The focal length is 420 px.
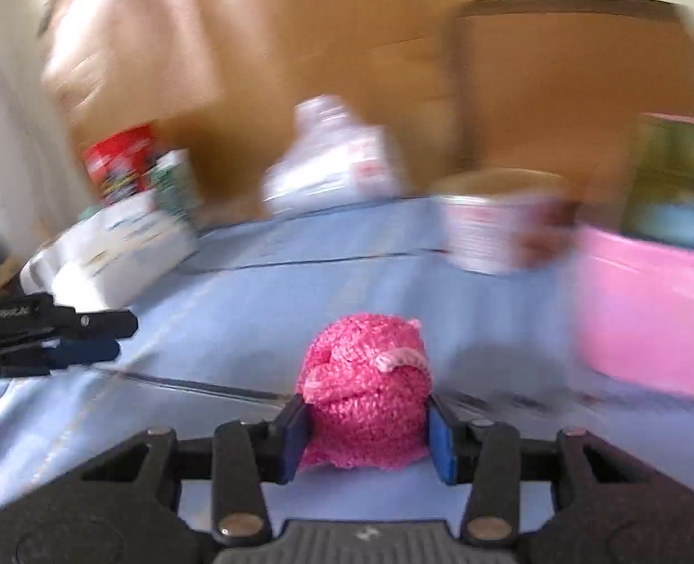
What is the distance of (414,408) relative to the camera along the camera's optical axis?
120 millimetres

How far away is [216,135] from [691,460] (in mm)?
656

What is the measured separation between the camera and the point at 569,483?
2.48 inches

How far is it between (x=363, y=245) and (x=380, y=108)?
248mm

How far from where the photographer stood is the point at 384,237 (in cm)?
36.9

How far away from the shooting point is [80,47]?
546 mm

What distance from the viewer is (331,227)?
0.429 metres

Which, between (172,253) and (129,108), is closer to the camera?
(172,253)

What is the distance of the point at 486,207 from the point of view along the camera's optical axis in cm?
25.3

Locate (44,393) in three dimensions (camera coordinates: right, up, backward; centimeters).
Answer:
(-25.5, -8.8, -27.2)

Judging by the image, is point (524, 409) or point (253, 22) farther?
point (253, 22)

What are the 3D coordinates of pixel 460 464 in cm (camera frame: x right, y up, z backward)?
(2.5, -4.1, -8.6)

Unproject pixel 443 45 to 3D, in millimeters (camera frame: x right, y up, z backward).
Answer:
(110, 284, -431)

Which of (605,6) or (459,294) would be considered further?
(605,6)

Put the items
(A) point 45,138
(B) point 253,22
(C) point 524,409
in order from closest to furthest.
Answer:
(C) point 524,409
(B) point 253,22
(A) point 45,138

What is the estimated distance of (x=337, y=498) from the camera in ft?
0.488

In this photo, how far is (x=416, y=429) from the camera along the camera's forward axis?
11.9 cm

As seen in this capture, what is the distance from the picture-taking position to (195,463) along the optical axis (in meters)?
0.081

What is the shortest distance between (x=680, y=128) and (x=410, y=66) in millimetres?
330

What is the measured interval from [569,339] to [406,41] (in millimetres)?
432

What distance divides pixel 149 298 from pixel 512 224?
33.5 centimetres

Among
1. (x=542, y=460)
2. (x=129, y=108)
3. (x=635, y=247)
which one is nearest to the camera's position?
(x=542, y=460)

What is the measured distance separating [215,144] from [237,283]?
34.2 centimetres
